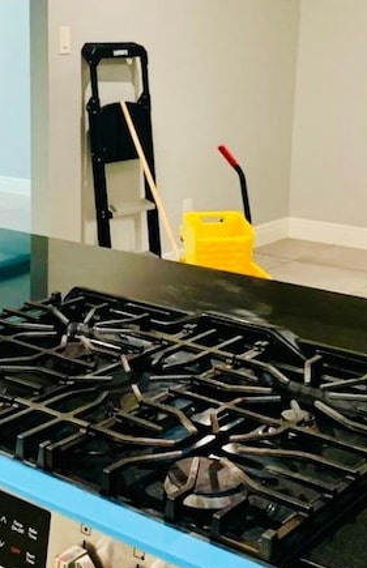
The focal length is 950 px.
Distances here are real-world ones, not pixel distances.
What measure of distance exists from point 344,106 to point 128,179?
196cm

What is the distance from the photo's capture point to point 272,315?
5.90ft

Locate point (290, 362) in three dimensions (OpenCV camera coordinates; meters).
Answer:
(0.17, 0.12, 1.52)

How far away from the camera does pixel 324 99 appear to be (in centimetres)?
643

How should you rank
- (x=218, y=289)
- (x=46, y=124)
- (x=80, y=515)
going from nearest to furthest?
(x=80, y=515) < (x=218, y=289) < (x=46, y=124)

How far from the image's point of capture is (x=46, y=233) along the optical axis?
4.66 m

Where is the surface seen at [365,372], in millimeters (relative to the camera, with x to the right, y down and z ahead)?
(275, 133, 1471)

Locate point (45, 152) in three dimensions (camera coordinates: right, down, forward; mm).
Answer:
(-680, -649, 4605)

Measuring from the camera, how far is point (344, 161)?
21.1 ft

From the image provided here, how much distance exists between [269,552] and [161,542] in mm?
115

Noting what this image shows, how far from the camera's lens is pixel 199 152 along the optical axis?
5.65 m

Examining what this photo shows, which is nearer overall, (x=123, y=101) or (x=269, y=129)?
(x=123, y=101)

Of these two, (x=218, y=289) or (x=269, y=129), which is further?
(x=269, y=129)

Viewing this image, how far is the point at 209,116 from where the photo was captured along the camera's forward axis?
5685mm

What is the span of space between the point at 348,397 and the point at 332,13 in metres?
5.36

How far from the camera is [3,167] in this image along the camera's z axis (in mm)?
7729

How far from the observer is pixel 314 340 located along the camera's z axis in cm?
166

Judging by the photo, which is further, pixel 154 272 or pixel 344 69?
pixel 344 69

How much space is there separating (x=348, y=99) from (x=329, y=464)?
5488 millimetres

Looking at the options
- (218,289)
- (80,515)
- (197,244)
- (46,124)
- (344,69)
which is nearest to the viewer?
(80,515)

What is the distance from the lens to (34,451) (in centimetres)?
117

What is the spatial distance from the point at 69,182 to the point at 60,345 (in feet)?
10.8

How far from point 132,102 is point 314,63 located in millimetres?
1903
